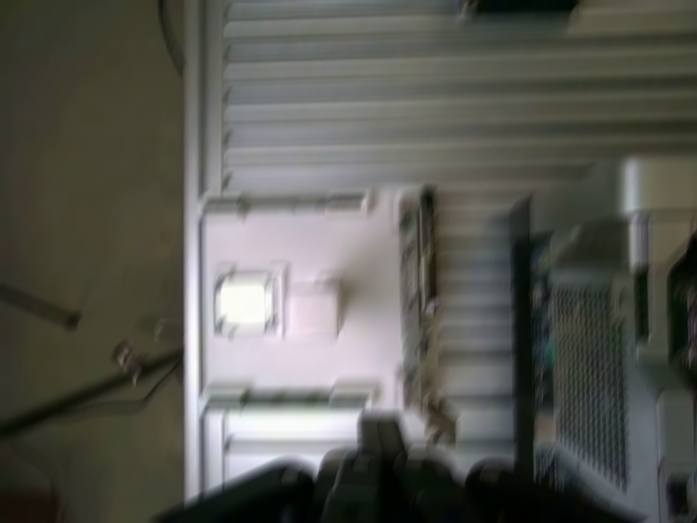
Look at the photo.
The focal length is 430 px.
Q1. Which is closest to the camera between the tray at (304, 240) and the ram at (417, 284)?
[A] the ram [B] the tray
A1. A

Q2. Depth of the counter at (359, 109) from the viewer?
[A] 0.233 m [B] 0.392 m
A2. B

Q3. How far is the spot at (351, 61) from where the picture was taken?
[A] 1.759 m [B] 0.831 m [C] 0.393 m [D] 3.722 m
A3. C

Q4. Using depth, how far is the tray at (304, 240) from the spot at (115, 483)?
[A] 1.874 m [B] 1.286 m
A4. B

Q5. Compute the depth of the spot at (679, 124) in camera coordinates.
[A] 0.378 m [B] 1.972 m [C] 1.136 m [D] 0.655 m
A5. A

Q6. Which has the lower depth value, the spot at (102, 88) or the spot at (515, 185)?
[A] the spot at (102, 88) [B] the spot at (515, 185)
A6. B

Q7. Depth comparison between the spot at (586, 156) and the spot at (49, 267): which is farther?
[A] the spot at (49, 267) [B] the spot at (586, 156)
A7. A

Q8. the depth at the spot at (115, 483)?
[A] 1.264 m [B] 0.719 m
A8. A

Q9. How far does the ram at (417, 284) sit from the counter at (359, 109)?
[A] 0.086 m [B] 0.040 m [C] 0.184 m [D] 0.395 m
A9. C

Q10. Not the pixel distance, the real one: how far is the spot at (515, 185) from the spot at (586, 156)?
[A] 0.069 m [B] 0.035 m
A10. A

